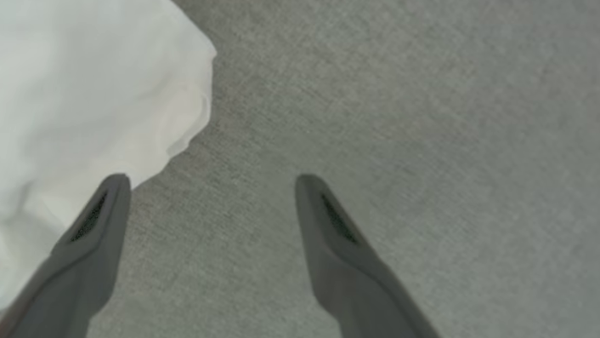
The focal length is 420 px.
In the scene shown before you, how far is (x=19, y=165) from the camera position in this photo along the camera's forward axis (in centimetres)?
10.3

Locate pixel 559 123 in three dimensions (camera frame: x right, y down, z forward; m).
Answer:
(0.108, -0.019, 0.201)

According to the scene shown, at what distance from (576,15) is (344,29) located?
0.103 meters

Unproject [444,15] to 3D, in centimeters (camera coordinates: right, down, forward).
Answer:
(5.2, -5.6, 16.5)

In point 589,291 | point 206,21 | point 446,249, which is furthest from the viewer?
point 589,291

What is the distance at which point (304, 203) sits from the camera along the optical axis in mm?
102

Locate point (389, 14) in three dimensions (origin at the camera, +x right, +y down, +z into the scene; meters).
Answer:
(0.031, -0.055, 0.157)

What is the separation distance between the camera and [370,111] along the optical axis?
164mm

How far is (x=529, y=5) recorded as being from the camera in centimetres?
17.9

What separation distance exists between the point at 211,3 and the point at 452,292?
6.53 inches

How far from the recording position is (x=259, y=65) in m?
0.143

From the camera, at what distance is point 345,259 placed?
8.4 centimetres

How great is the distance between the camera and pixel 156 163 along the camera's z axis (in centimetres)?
12.5

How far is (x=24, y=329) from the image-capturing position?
59 millimetres

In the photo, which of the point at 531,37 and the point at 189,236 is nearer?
the point at 189,236

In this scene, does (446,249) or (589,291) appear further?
(589,291)

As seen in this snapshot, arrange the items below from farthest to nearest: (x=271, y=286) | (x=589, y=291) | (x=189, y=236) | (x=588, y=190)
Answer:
(x=589, y=291) → (x=588, y=190) → (x=271, y=286) → (x=189, y=236)

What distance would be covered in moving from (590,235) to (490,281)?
57mm

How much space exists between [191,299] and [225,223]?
3.5 centimetres

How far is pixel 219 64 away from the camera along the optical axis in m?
0.137

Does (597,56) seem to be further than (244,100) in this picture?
Yes

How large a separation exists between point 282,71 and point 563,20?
0.120 metres

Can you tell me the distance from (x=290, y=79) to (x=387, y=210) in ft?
0.227
